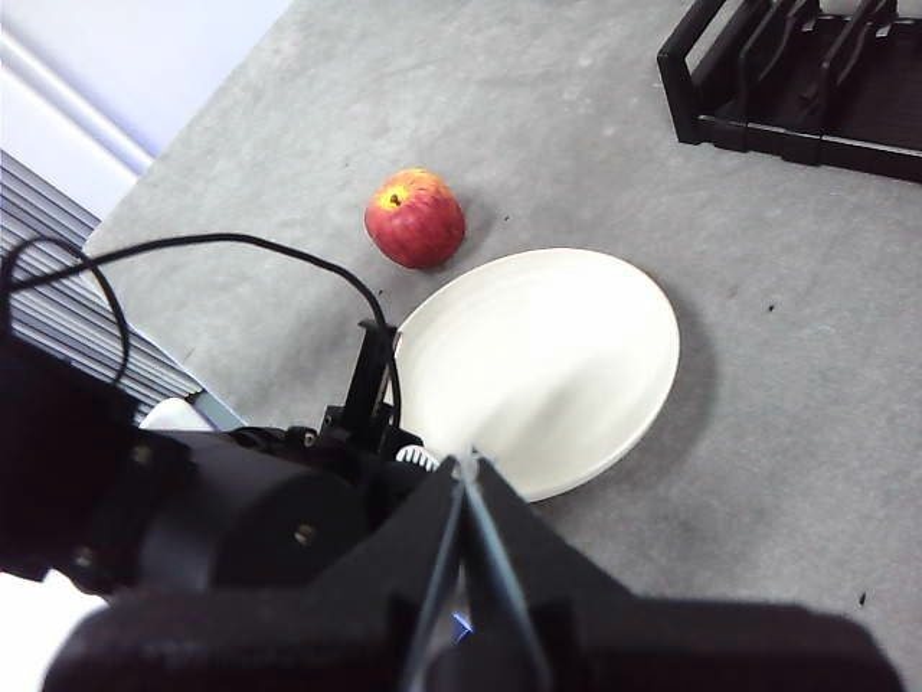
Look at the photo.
Prompt: Left/right offset of the plate at pixel x=555, y=361 with respect to the end effector? A rough figure will do. Reply in plain English.
Response: That's 6 centimeters to the right.

Prompt: Is the apple at pixel x=415, y=219 further left than the gripper is? Yes or no?
Response: yes

Prompt: Could you estimate how far the plate at pixel x=555, y=361 is from the camera? A rough figure will do. Reply in plain English.
Response: Roughly 44 centimeters.

